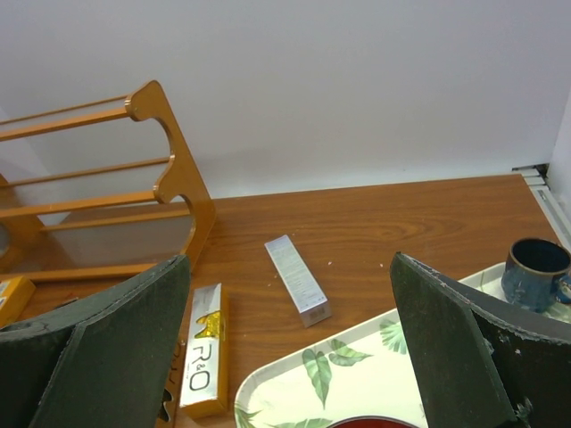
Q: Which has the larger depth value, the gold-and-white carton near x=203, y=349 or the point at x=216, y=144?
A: The point at x=216, y=144.
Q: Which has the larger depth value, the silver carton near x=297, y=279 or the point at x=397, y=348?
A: The silver carton near x=297, y=279.
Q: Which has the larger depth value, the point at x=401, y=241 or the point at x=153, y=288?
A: The point at x=401, y=241.
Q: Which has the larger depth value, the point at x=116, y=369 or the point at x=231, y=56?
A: The point at x=231, y=56.
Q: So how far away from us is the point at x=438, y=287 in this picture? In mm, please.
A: 102 mm.
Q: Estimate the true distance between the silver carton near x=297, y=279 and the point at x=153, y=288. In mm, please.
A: 430 mm.
